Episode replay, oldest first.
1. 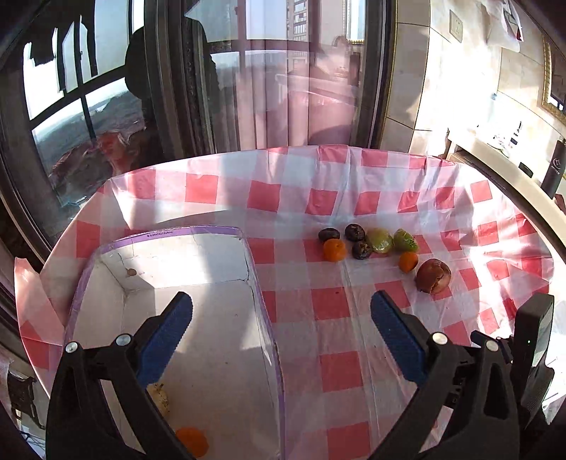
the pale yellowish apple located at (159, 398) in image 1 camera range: 18.0cm
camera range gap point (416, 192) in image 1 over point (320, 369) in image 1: 16.9cm
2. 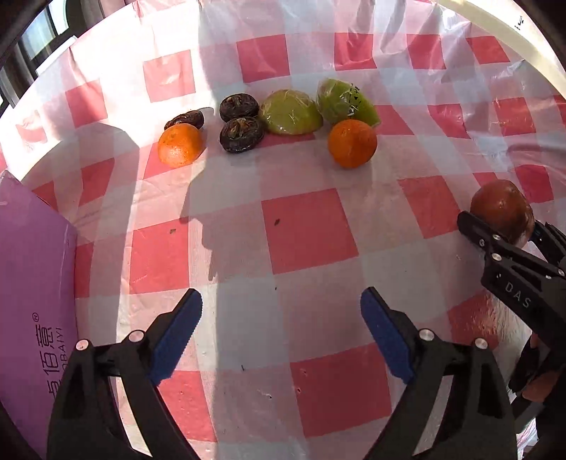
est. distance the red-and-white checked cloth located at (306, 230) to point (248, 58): 19.8cm
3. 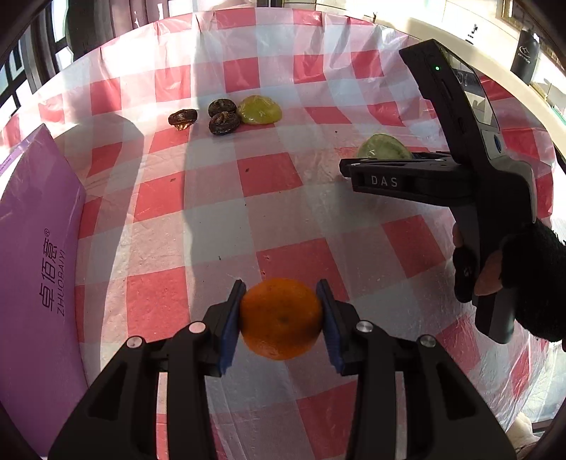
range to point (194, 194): 19.3cm
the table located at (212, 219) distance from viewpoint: 17.9cm
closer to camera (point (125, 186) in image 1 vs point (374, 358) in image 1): Point (374, 358) in image 1
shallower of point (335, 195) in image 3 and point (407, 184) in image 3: Point (407, 184) in image 3
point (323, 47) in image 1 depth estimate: 42.9cm
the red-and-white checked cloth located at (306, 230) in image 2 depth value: 14.5cm
